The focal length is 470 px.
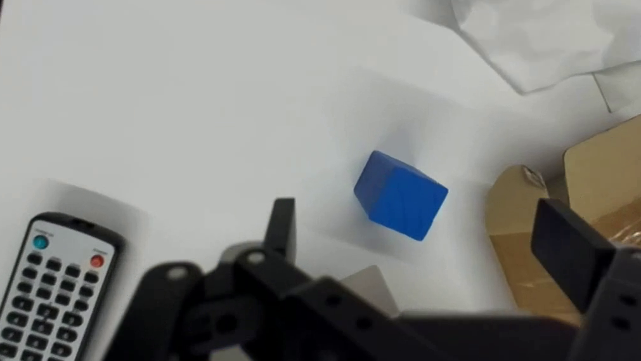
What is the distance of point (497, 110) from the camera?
0.898ft

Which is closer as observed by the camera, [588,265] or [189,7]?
[588,265]

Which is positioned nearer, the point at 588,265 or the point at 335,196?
the point at 588,265

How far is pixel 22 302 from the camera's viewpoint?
25.2cm

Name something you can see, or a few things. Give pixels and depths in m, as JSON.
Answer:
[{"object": "remote control", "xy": [47, 315], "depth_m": 0.254}, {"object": "blue block", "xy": [407, 199], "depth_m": 0.219}]

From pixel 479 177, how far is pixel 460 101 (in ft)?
0.156

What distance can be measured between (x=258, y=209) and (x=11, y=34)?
0.160 metres

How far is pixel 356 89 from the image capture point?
26.5 centimetres

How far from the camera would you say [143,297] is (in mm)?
103

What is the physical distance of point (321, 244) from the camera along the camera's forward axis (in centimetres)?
28.1

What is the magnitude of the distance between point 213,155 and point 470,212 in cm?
15.8

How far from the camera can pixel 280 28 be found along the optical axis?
0.256m

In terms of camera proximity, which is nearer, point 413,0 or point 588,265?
point 588,265

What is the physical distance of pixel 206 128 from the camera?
26.3 cm

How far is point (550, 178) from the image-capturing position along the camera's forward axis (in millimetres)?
284

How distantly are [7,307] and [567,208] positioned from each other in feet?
0.897

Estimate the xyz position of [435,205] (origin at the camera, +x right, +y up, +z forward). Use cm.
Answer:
(5.5, -1.2, 22.0)

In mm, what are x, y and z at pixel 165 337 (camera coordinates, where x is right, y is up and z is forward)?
(-29, -30, 90)
